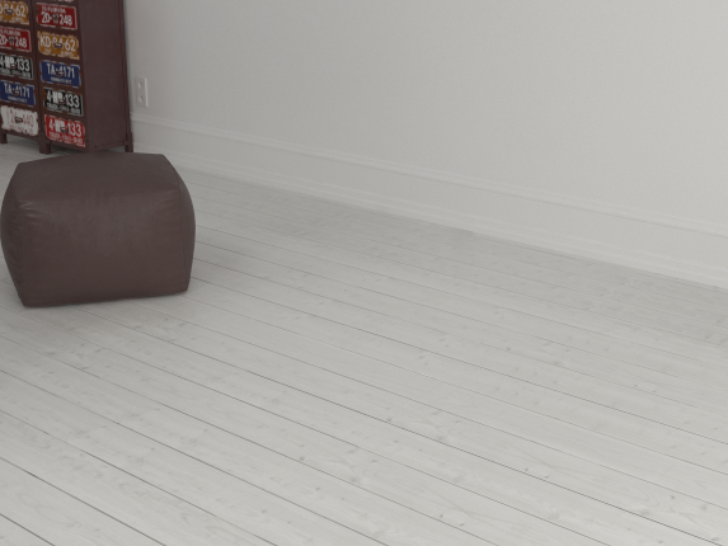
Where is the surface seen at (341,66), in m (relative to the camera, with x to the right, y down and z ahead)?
(-0.09, -0.85, 4.61)

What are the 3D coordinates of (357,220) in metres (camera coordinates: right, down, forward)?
(-0.03, -0.21, 4.52)

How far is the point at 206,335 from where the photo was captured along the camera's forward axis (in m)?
3.38

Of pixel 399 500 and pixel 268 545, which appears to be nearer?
pixel 268 545

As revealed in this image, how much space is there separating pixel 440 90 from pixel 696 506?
7.37 ft

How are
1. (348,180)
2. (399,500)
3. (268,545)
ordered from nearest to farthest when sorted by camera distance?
(268,545)
(399,500)
(348,180)

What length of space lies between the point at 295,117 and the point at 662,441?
2562 mm

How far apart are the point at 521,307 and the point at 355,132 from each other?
137cm

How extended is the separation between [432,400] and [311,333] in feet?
1.87

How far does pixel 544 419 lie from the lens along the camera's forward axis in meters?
2.87

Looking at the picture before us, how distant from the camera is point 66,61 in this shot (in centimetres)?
531

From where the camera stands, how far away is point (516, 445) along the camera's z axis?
274 cm

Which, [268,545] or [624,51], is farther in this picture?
[624,51]

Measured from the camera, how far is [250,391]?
3022mm

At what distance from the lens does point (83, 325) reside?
11.4 feet

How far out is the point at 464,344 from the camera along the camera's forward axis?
3.32 m

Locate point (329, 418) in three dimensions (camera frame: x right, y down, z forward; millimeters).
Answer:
(-87, 367, 2873)

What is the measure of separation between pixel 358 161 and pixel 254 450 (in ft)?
7.07

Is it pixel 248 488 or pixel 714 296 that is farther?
pixel 714 296

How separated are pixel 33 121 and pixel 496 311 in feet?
9.93

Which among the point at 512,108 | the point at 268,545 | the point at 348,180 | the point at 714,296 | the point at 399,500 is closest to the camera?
the point at 268,545

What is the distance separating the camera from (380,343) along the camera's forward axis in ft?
10.9

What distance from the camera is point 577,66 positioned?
12.9ft
